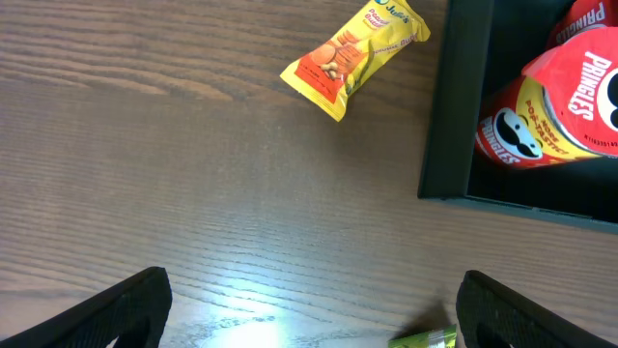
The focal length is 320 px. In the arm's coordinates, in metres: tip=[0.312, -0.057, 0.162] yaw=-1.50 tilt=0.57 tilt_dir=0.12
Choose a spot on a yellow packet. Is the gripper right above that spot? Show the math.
Yellow packet: at (326, 75)
Spot straight below the gripper: (316, 236)
Offset right in the image ≈ 0.008 m
Offset up in the image ≈ 0.129 m
Image right, in the arm's axes = (cos(yaw), sin(yaw)) = (cos(-1.50), sin(-1.50)) = (0.071, -0.997)
Image up, in the arm's axes = (-sin(yaw), cos(yaw)) = (0.997, 0.071)
Move = offset right * image right + offset up * image up = 0.008 * (0.071, -0.997) + 0.129 * (0.997, 0.071) = (0.129, 0.001) m
Goal = tip + move = (0.312, -0.057) + (0.129, 0.001) = (0.441, -0.056) m
Length of the move = sqrt(0.129^2 + 0.001^2) = 0.129 m
Lined up (within 0.02 m)? 0.129 >= 0.02, so no
